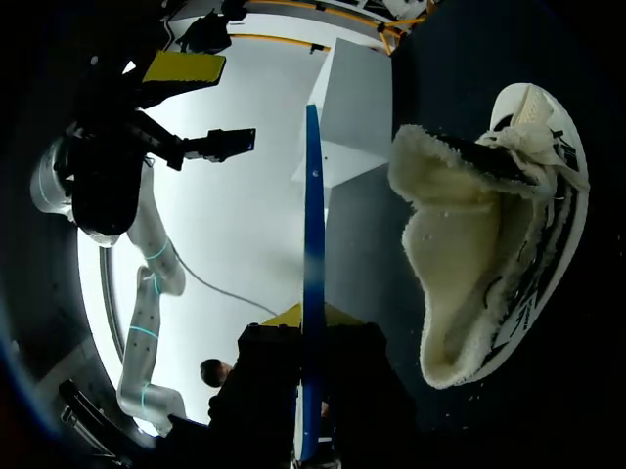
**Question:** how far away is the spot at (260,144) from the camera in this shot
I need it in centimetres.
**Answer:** Its depth is about 143.6 centimetres.

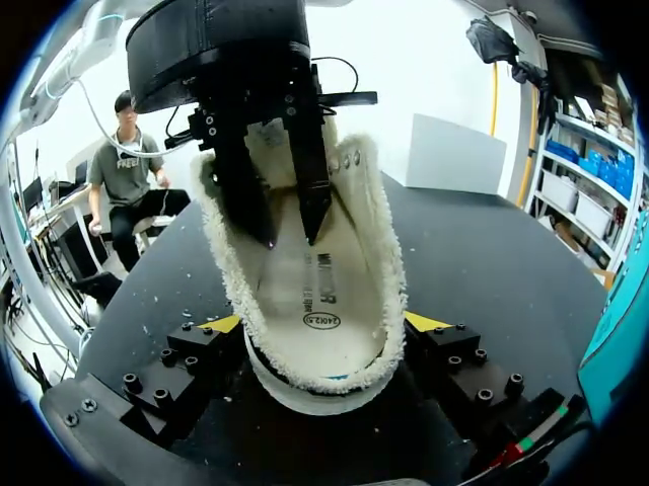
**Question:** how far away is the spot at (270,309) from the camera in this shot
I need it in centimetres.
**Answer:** Its depth is about 10.6 centimetres.

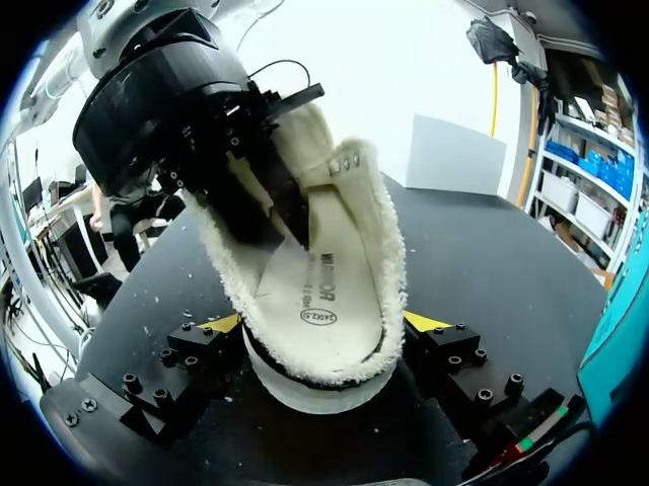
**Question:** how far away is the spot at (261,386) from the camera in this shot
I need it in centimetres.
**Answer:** Its depth is about 8.8 centimetres.

